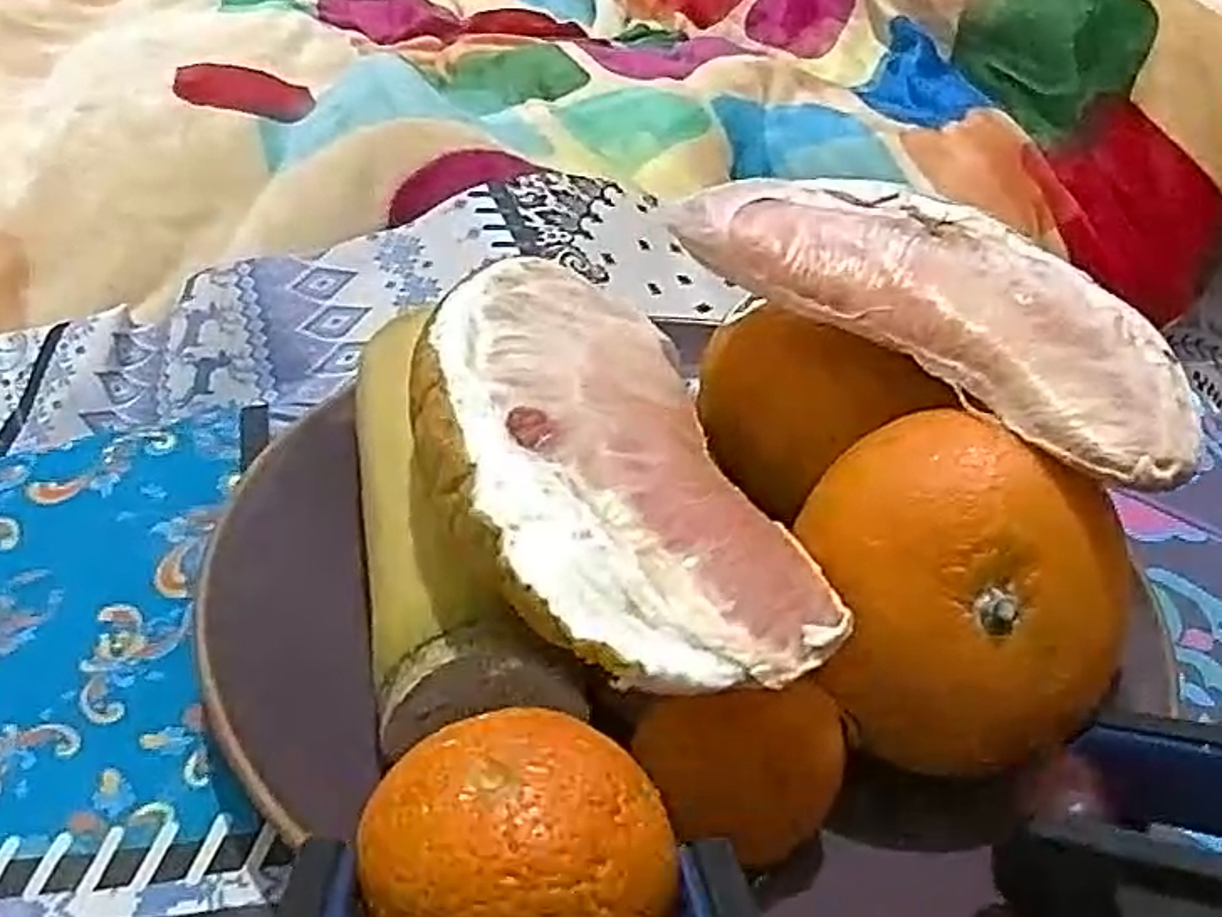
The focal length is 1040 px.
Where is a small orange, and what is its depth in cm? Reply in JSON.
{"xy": [517, 860], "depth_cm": 10.2}
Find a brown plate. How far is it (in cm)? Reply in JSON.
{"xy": [271, 684], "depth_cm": 17.3}
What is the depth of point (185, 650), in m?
0.200
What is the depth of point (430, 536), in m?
0.169
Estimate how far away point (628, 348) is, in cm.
18.2
